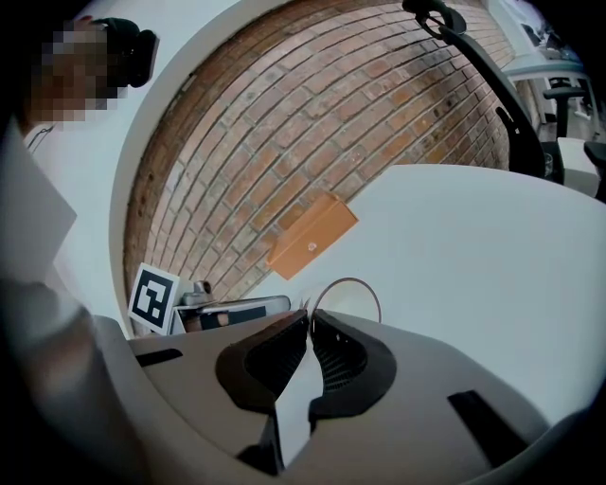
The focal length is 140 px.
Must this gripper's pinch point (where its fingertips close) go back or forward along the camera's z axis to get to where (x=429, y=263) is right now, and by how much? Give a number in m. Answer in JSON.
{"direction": "forward", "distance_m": 0.029}

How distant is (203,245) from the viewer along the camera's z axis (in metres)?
0.490

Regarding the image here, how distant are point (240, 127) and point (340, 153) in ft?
1.009

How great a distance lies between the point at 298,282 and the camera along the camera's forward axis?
0.336m

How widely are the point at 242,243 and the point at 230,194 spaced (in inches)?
6.99

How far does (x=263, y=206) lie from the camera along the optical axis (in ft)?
1.442

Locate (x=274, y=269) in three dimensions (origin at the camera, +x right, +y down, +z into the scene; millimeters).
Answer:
(-88, 74, 365)

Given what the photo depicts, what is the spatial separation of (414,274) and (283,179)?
399mm

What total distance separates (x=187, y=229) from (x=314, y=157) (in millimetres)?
536

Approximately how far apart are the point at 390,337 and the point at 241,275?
0.587m

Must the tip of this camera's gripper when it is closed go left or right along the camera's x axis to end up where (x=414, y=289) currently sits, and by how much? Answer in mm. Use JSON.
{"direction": "right", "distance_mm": 126}

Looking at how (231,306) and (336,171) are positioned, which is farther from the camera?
(336,171)

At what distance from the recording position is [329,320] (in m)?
0.089

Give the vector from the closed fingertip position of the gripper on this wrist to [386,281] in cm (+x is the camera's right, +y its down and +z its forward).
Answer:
(11.0, 0.0, 6.1)

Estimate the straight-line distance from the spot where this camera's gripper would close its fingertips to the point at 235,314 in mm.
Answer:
79

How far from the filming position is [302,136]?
356mm

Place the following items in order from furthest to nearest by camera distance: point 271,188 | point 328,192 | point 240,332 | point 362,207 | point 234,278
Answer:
point 234,278 > point 271,188 > point 328,192 > point 362,207 > point 240,332

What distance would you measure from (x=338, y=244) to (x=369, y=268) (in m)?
0.122

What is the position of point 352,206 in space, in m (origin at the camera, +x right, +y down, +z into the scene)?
(0.131, -0.100, 0.397)

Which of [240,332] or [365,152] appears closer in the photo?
[240,332]

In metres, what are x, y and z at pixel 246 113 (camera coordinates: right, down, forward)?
(-0.179, -0.376, 0.316)

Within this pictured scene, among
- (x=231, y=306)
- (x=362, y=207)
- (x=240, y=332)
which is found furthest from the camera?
(x=362, y=207)

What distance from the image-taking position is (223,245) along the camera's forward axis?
493 millimetres

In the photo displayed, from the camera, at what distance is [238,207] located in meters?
0.436

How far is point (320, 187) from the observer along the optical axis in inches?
16.47

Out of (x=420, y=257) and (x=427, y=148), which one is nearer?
(x=420, y=257)

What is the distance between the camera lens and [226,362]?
0.043 meters
